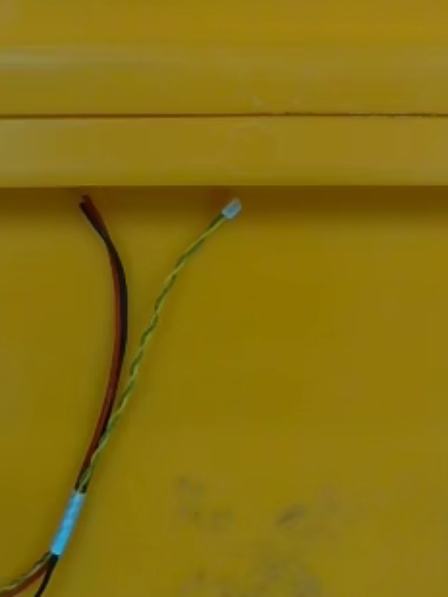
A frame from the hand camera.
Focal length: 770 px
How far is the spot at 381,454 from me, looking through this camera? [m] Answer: Looks like 0.250 m.
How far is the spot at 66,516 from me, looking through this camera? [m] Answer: Looks like 0.258 m.
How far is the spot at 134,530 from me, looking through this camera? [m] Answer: Looks like 0.260 m.
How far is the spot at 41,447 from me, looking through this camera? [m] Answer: Looks like 0.255 m.
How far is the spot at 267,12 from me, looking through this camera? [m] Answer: Looks like 0.223 m.
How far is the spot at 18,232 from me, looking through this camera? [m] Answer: Looks like 0.240 m.
